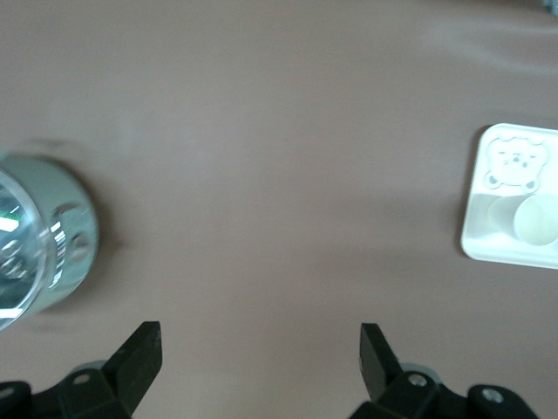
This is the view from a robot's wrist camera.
Guess how far the tray @ <484, 243> is from the lens. Give it in mm. Tell me briefly.
I'd estimate 549 millimeters.
What is the true 3D distance from the spot at <357, 109> to the tray @ <484, 243>, in mm? Tell me briefly.
Close to 300 millimeters.
The spot at <278, 130> — depth, in mm? Tell me briefly.
Depth: 539 millimeters.
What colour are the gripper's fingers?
The gripper's fingers are black.
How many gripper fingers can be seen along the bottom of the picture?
Two gripper fingers can be seen.
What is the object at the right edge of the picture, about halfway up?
It is a pale, shallow tray-like holder with a raised bear design and a round part on it.
From this vantage point, how far off is the spot at <404, 388>, in mm? Tell me briefly.
104 millimeters.
